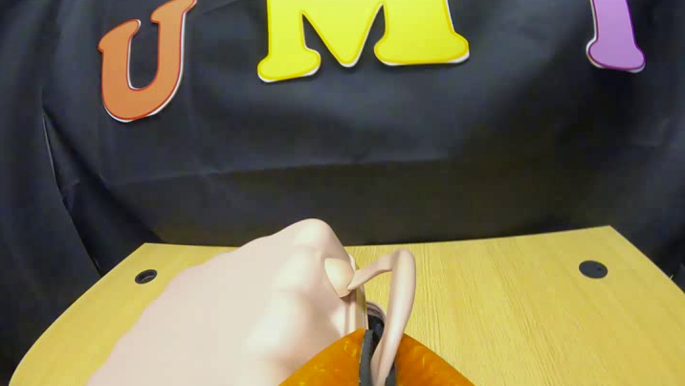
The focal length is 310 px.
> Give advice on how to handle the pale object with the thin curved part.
Grip it gently by its sturdier body and avoid bending the thin curved part.
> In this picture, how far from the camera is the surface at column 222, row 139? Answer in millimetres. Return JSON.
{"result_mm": 496}
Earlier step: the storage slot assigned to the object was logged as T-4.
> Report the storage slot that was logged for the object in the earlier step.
Slot T-4.
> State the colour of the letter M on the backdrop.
The letter M is yellow.
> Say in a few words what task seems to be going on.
Handling a pale object on a table.
